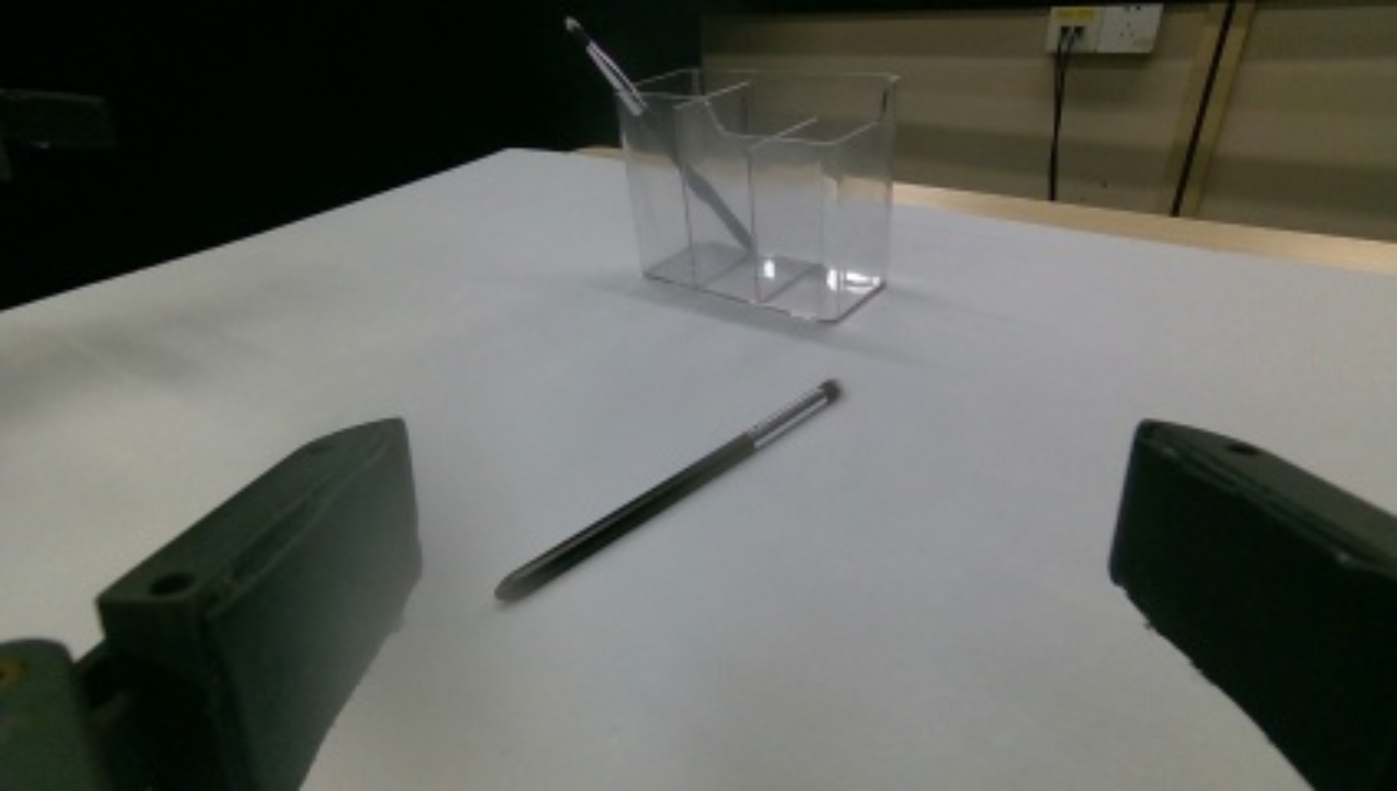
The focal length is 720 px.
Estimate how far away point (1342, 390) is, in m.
0.26
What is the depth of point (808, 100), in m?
0.35
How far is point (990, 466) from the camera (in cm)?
24.2
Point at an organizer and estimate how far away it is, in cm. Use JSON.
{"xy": [759, 146], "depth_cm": 31.0}
